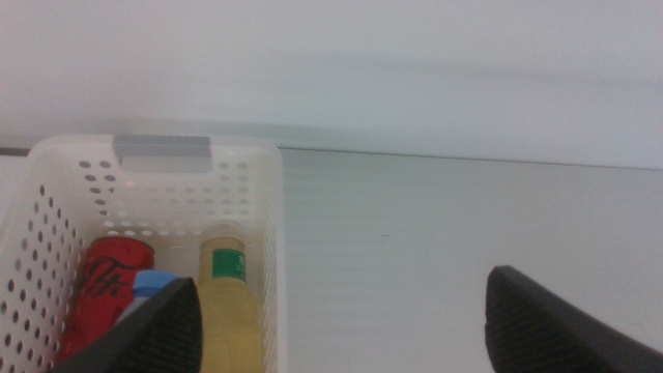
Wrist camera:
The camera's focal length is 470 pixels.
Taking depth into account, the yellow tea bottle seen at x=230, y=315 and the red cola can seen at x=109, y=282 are 4.4 inches apart.
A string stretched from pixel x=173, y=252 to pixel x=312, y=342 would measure 6.2 inches.
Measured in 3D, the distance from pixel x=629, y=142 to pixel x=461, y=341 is 13.0 inches.
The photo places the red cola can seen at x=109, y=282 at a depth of 15.3 inches.
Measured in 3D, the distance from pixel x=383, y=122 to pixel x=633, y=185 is 13.6 inches.
